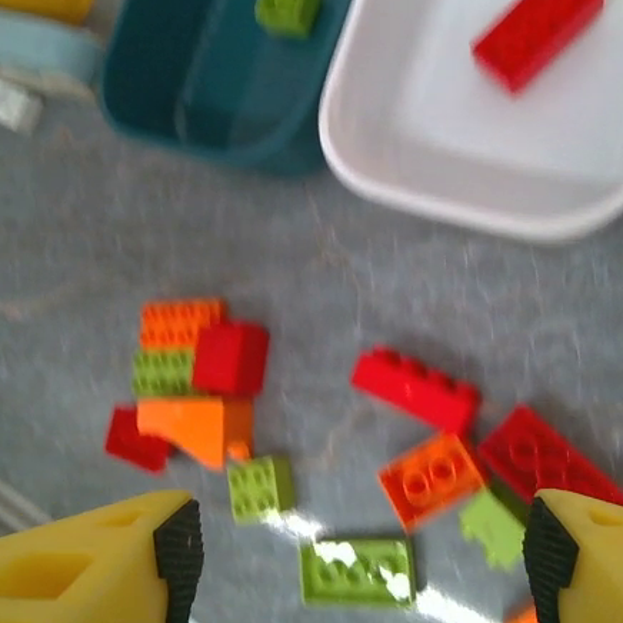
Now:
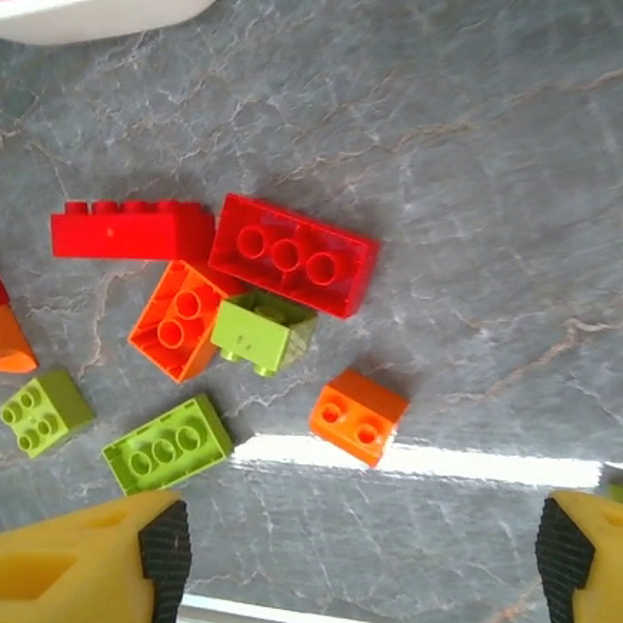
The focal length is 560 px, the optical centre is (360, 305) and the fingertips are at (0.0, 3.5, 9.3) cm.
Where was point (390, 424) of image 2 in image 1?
out of view
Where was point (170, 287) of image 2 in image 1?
[430, 448]
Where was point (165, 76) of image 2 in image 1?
[487, 277]
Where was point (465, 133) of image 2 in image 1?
out of view
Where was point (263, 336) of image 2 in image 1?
[505, 532]
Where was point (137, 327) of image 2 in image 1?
[389, 468]
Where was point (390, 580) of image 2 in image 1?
out of view
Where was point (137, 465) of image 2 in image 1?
[323, 571]
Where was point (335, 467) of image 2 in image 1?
out of view
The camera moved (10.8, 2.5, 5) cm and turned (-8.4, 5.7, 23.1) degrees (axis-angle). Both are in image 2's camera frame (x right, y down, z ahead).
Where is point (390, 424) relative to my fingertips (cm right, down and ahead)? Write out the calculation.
In image 1: out of view, so can't triangulate
Depth ≈ 21.2 cm
Right of the camera = (x − centre x) × depth ÷ focal length = (390 − 360) × 21.2 ÷ 560 = 1.1 cm
Down from the camera = (y − centre y) × depth ÷ focal length = (424 − 305) × 21.2 ÷ 560 = 4.5 cm
Offset = (right, down, depth) − fingertips = (1.1, 4.5, 21.2) − (0.0, 3.5, 9.3) = (1.1, 1.0, 11.9) cm
Would closing now pinch that exact spot? no
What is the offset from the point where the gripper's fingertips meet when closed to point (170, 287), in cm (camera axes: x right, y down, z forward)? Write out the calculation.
In image 1: (430, 448)
Lens distortion: small
Without the rotation = (430, 448) rotated by (8.4, -5.7, -23.1) degrees = (407, 338)
Disparity in x = 407 − 170 = 237 px
Pixels from centre = 407 − 360 = 47 px
Depth = (focal length × move right − pixels from centre × move ahead) ÷ disparity = (560 × 10.8 − 47 × 5) ÷ 237 = (6048 − 235) ÷ 237 = 5813 ÷ 237 = 24.5 cm
Right of the camera = (x − centre x) × depth ÷ focal length = (170 − 360) × 24.5 ÷ 560 = -8.3 cm
Down from the camera = (y − centre y) × depth ÷ focal length = (287 − 305) × 24.5 ÷ 560 = -0.8 cm
Offset = (right, down, depth) − fingertips = (-8.3, -0.8, 24.5) − (0.0, 3.5, 9.3) = (-8.3, -4.3, 15.2) cm
Would closing now pinch that exact spot? no
